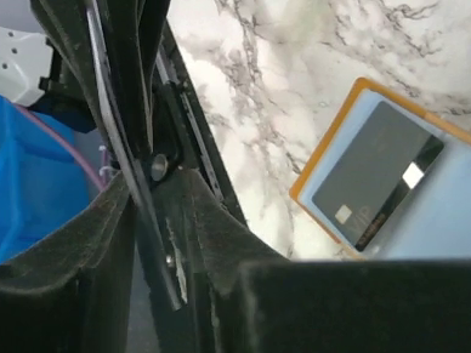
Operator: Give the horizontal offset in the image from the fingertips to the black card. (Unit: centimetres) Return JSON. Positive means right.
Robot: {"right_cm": 13.7}
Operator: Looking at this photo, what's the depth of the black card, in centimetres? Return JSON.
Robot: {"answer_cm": 29.9}
